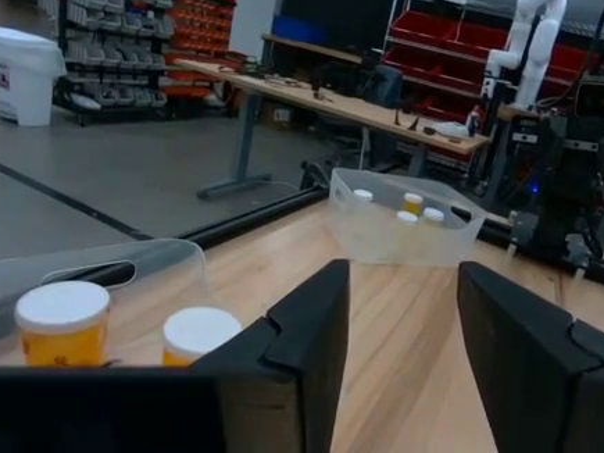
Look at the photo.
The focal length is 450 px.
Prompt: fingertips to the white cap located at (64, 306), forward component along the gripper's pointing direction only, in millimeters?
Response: 121 mm

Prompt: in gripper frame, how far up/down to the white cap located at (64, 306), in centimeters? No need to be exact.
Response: 8 cm down

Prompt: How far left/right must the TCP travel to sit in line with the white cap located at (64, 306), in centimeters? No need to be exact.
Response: 18 cm left

